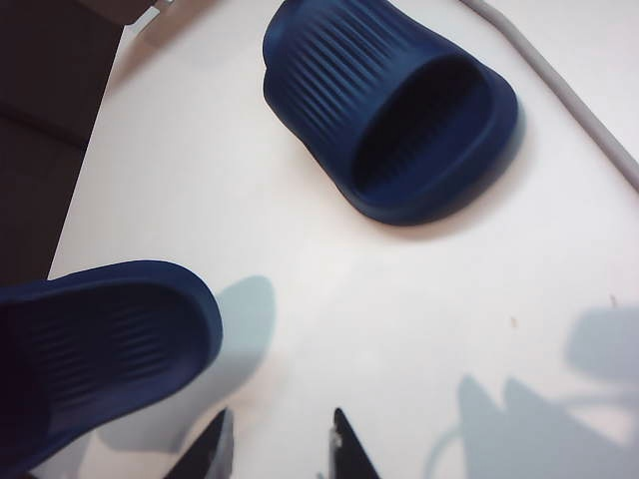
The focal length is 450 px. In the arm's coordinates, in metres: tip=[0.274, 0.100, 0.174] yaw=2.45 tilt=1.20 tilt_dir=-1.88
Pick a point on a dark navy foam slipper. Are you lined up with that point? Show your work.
Dark navy foam slipper: pixel (103, 341)
Going straight down, the gripper lands at: (549, 454)
Error right in the image ≈ -0.186 m
Error up in the image ≈ 0.054 m
Image right, in the arm's axes = (cos(yaw), sin(yaw)) = (cos(2.45), sin(2.45)) = (-0.770, 0.638)
Image up, in the arm's axes = (-sin(yaw), cos(yaw)) = (-0.638, -0.770)
Move = error right · image right + error up · image up = -0.186 · (-0.770, 0.638) + 0.054 · (-0.638, -0.770) = (0.109, -0.160) m
Goal = tip + move = (0.274, 0.100) + (0.109, -0.160) = (0.383, -0.060) m
Distance to move = √(0.109² + (-0.160)²) = 0.194 m
Lined up (within 0.02 m)? 0.194 ≥ 0.02, so no
